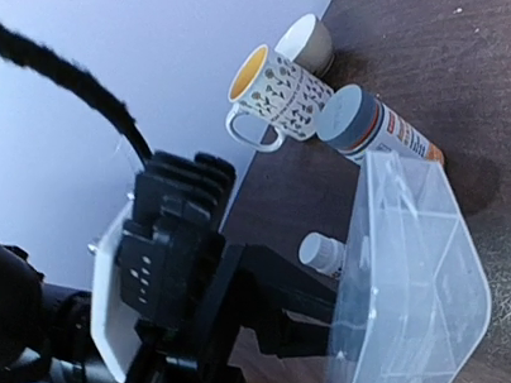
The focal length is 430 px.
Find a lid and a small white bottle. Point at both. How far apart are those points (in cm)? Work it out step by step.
Lid: at (348, 115), depth ≈ 30.2 cm
Small white bottle: at (320, 253), depth ≈ 36.7 cm
Difference across the image ≈ 10.2 cm
Depth difference = 36.7 - 30.2 = 6.5 cm
Distance = √(difference across the image² + depth difference²) = √(10.2² + 6.5²) = 12.1 cm
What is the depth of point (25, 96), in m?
0.55
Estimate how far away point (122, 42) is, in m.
0.60
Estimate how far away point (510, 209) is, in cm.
29.1
